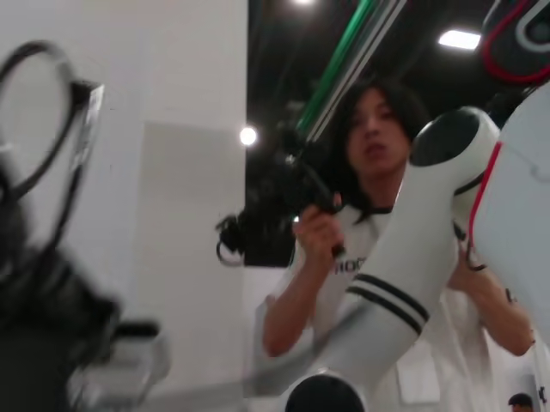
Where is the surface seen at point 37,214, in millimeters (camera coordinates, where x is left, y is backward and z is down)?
(347, -791, 9)

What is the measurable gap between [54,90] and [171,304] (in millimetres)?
992

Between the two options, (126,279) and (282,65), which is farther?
(282,65)

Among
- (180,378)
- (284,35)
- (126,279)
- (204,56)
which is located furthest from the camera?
(284,35)

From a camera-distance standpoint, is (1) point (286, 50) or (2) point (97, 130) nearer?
(2) point (97, 130)

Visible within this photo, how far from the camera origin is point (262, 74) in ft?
13.93

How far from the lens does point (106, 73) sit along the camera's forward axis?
0.91m

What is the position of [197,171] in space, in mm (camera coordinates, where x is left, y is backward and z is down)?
(261, -1894, -135)

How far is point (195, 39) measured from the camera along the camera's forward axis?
208.5cm

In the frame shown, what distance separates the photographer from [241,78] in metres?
2.08

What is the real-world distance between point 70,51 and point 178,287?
0.99m

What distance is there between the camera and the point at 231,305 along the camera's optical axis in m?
1.76

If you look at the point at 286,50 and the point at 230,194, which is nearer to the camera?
the point at 230,194

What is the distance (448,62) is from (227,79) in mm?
2470

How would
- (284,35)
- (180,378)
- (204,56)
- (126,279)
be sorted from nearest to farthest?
(126,279) < (180,378) < (204,56) < (284,35)

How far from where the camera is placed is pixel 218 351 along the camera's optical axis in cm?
170.2

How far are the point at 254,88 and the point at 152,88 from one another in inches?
99.89

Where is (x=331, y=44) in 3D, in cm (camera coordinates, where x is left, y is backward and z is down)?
(-47.6, -404.3, -126.6)

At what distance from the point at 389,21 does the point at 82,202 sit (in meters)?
2.75

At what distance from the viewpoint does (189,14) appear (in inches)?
83.41

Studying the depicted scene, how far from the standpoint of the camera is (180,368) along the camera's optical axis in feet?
5.44

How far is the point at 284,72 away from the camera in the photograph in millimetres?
4256

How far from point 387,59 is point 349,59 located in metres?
0.52
